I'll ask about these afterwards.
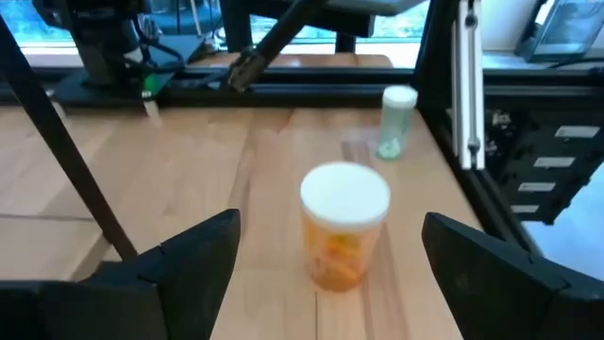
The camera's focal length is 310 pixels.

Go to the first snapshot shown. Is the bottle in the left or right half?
Right.
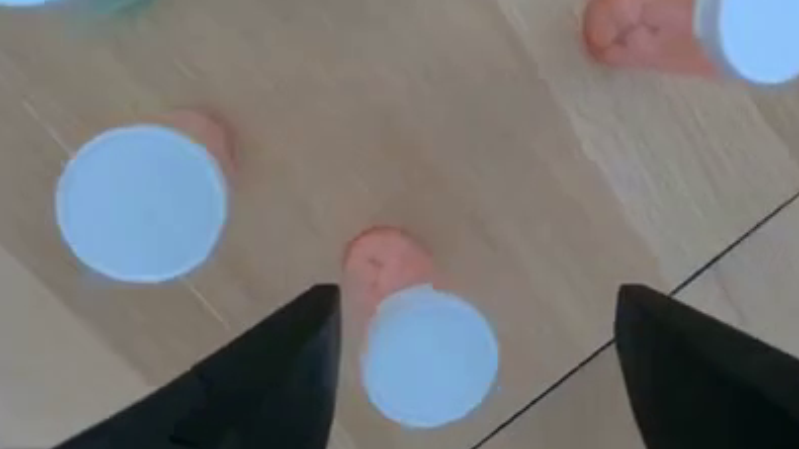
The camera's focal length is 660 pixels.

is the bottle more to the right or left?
Right.
